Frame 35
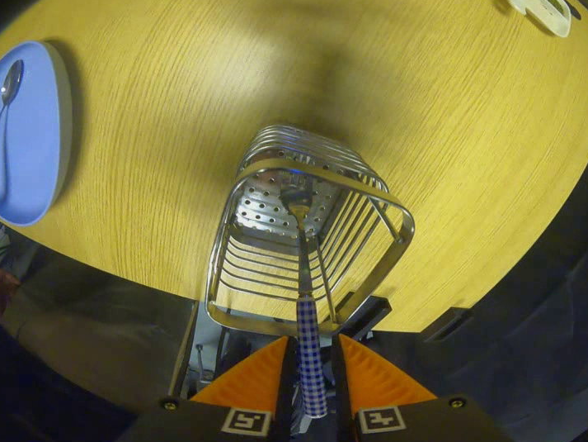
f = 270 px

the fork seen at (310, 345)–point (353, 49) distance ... 199 mm.
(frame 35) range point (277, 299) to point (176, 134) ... 210 mm.
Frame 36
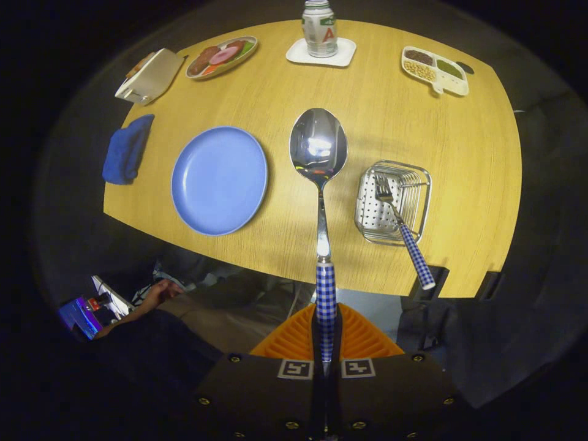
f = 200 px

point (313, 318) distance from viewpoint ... 115 mm.
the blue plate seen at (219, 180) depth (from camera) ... 320 mm.
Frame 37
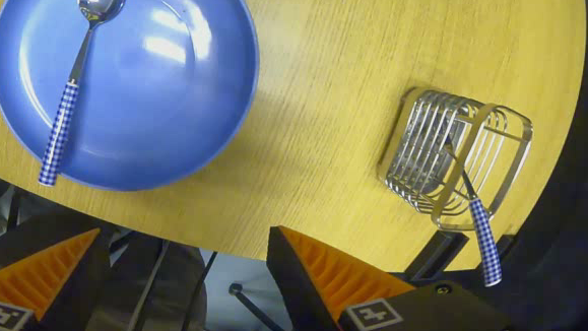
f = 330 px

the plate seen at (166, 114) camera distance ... 227 mm.
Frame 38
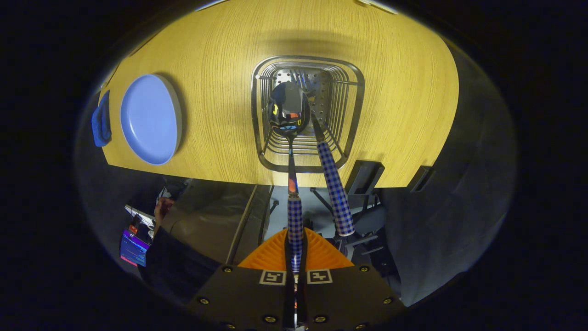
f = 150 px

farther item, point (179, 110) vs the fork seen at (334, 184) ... Point (179, 110).
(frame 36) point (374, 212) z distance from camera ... 280 mm.
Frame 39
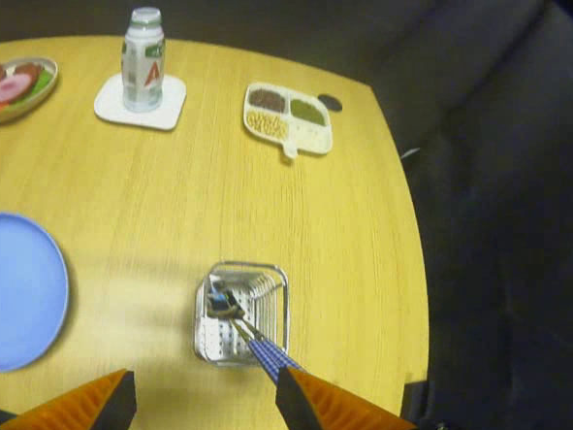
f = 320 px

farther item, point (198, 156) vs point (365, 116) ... Point (365, 116).
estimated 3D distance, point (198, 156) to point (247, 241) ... 153 mm.
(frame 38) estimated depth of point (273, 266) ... 77 mm.
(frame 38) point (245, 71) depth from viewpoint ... 136 mm.
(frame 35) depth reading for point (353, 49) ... 139 mm.
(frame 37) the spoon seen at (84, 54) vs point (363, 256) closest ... The spoon seen at (84, 54).
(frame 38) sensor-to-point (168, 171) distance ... 254 mm.
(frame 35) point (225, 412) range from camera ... 60 mm.
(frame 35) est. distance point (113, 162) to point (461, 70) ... 277 mm.
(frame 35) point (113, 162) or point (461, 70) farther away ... Point (113, 162).
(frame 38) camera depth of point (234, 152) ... 224 mm.
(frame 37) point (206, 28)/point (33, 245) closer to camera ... Point (206, 28).
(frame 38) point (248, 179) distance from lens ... 266 mm.
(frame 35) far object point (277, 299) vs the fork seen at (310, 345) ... Point (277, 299).
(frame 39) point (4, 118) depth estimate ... 327 mm.
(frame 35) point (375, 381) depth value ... 82 mm.
